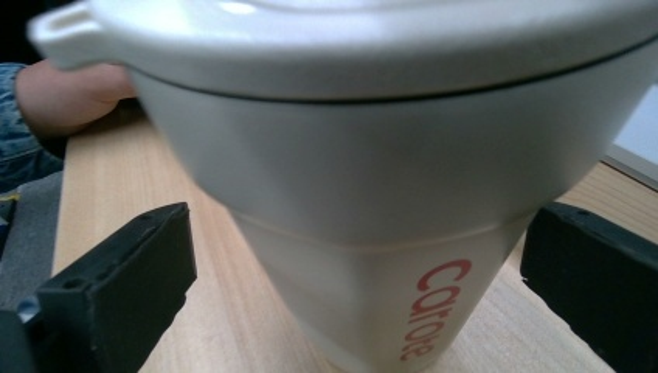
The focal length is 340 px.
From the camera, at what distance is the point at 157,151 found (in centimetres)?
25.9

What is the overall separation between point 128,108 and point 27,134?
8.4cm

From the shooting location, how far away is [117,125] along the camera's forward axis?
292mm

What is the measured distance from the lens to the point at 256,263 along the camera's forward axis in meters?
0.180

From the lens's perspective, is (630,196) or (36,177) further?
(36,177)

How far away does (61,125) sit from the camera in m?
0.257

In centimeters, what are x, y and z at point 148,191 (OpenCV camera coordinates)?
(-12.2, 0.4, 22.8)

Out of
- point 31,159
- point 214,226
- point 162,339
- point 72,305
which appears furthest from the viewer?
point 31,159

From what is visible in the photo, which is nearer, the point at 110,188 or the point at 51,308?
the point at 51,308

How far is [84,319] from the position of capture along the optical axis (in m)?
0.054

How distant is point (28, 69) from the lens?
246mm

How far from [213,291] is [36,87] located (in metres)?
0.206

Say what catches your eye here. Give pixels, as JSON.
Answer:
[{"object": "cup", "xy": [365, 233]}]

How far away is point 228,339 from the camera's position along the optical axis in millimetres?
153

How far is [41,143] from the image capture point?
0.264m

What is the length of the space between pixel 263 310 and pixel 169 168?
137 millimetres

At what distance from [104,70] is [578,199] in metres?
0.315

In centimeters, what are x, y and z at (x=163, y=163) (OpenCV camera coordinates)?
(-12.1, -1.6, 24.7)
